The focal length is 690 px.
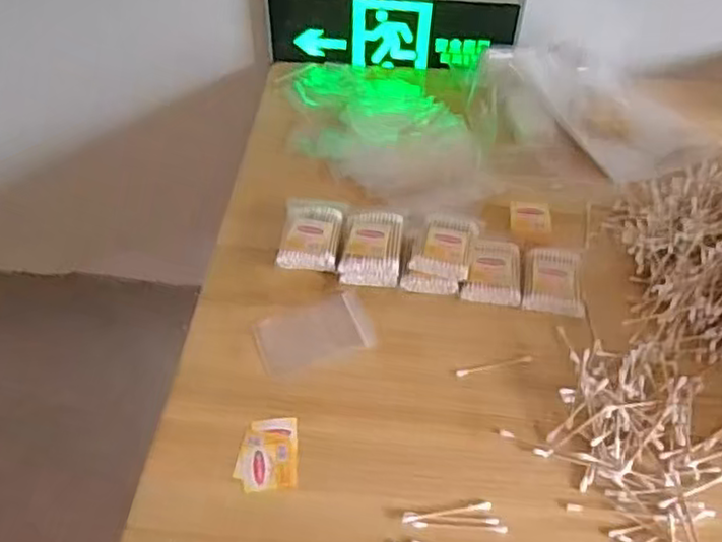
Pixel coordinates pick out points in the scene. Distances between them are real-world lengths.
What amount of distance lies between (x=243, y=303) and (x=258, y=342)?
0.046 m

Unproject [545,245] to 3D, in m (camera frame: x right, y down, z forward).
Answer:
(0.193, -0.027, 0.716)

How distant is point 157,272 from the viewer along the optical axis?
4.920ft

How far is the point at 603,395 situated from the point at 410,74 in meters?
0.539

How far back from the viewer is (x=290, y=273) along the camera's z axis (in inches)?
27.41

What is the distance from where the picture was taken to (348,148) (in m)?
0.794

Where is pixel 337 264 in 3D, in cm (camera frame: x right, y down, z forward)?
(-2.3, -0.7, 68.2)

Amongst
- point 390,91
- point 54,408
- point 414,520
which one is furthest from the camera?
point 54,408

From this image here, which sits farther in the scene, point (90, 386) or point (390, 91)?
point (90, 386)

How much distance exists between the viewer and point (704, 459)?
561 millimetres

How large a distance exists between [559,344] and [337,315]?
0.211 m

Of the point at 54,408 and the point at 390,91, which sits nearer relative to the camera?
the point at 390,91

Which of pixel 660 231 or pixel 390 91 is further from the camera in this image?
pixel 390 91

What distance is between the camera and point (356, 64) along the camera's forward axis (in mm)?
940

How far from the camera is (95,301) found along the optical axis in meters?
1.348

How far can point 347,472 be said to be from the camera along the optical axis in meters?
0.568

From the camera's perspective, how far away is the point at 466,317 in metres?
0.659

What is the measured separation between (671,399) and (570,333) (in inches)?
4.14

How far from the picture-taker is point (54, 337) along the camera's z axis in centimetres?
132.9

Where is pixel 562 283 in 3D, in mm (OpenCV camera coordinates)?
(197, 12, 672)

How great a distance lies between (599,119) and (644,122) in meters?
0.069

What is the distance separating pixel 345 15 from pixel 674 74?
1.483ft

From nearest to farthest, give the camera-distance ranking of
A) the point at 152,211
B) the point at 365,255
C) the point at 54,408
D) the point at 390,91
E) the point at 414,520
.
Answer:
the point at 414,520 < the point at 365,255 < the point at 390,91 < the point at 54,408 < the point at 152,211
